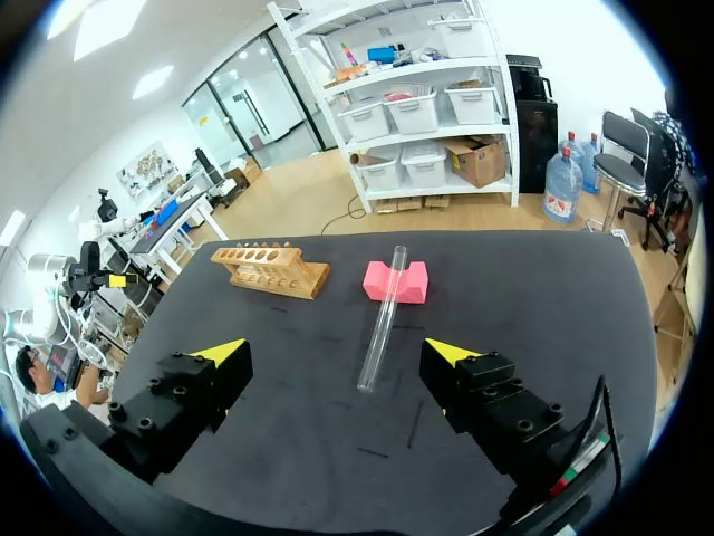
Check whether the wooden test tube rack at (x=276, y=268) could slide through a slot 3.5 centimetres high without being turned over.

No.

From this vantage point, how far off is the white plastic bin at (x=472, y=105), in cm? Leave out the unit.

95.6

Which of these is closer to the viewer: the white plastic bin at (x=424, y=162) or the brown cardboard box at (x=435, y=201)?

white plastic bin

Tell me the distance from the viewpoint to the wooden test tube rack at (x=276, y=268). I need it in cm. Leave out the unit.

39.1

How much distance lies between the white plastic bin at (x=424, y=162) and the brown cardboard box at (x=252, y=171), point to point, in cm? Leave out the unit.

338.6

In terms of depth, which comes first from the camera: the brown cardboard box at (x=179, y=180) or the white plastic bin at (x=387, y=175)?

white plastic bin

